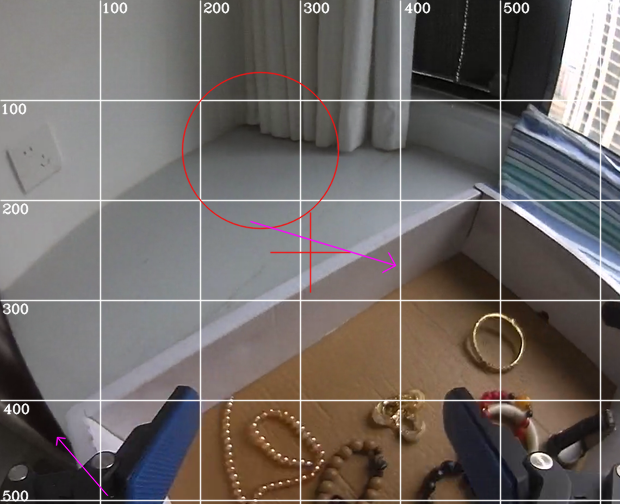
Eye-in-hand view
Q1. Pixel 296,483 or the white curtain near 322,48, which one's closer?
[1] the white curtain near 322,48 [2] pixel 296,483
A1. [2] pixel 296,483

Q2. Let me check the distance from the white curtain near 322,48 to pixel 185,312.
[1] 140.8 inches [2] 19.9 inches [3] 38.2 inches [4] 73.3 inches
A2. [2] 19.9 inches

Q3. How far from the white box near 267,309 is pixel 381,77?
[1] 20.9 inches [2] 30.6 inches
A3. [1] 20.9 inches

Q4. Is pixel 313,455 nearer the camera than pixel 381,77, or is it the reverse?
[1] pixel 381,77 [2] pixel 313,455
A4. [2] pixel 313,455

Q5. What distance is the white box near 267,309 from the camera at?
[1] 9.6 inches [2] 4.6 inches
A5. [1] 9.6 inches

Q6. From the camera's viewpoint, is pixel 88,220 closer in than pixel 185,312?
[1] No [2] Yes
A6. [1] No

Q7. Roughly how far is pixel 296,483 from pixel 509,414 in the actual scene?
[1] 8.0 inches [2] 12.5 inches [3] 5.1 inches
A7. [1] 8.0 inches

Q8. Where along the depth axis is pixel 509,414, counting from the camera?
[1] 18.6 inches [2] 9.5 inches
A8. [2] 9.5 inches

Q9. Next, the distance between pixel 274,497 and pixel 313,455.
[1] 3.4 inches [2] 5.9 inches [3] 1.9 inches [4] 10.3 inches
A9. [3] 1.9 inches

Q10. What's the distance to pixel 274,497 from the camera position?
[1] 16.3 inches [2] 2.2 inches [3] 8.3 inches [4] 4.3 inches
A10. [3] 8.3 inches

